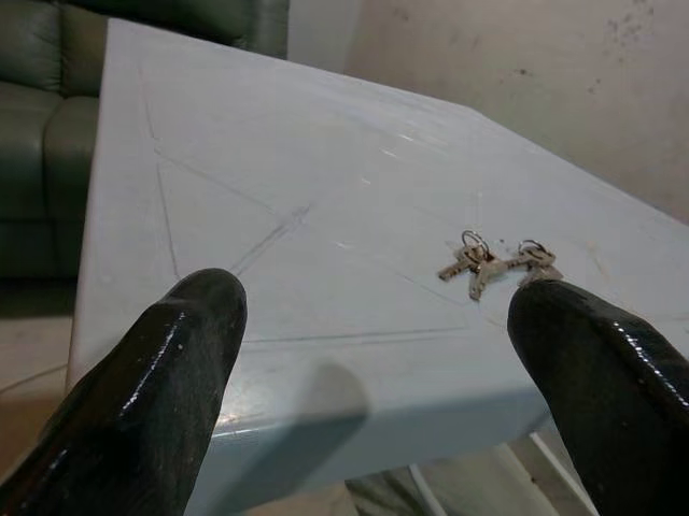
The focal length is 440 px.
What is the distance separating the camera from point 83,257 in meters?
0.171

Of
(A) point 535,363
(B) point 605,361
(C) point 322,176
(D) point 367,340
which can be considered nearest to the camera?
(B) point 605,361

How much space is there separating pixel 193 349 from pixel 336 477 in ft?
0.374

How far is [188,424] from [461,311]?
0.171 meters

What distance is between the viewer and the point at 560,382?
85 millimetres

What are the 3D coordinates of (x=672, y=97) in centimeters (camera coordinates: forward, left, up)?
(88.6, -66.4, 33.3)

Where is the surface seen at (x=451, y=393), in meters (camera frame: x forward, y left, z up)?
(0.169, -0.040, -0.053)

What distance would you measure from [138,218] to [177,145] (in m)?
0.114

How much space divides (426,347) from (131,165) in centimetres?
19.7

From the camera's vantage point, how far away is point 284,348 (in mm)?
160

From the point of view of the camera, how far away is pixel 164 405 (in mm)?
62

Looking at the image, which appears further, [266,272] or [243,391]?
[266,272]

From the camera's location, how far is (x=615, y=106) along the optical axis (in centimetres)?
97.8

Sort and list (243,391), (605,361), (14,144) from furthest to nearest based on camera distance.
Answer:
(14,144), (243,391), (605,361)

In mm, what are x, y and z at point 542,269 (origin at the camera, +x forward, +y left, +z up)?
(295, -131, -7)

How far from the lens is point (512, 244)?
0.321 metres

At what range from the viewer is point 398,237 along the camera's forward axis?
27.6cm

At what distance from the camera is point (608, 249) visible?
38.8cm

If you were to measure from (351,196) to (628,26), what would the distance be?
3.321 feet

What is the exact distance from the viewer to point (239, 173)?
0.950ft

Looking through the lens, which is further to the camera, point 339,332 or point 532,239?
point 532,239
